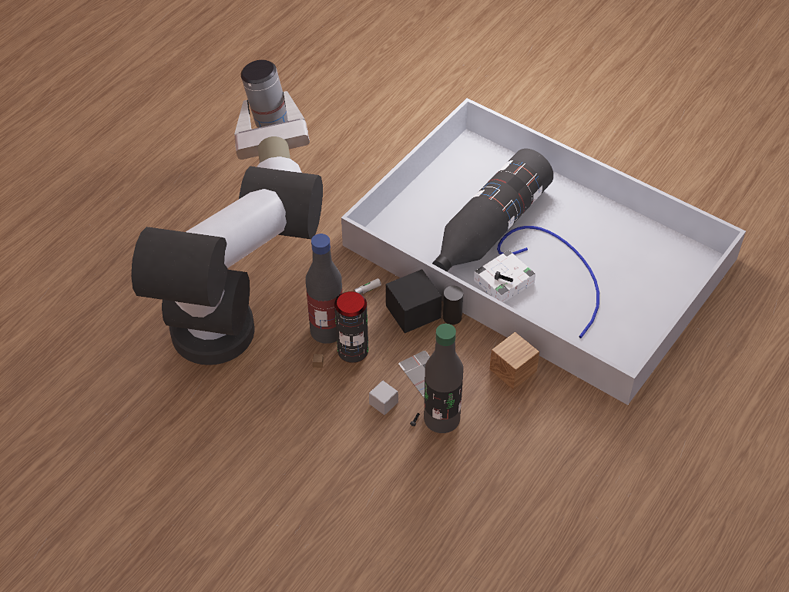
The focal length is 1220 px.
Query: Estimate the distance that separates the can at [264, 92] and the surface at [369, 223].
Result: I get 1ft.
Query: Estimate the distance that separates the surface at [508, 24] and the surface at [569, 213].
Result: I get 2ft.
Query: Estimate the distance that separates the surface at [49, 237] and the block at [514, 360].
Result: I get 3ft.
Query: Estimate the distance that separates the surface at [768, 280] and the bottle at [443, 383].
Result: I get 2ft.
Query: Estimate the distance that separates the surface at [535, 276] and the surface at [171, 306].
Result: I get 2ft.
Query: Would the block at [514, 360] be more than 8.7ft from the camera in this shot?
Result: No.
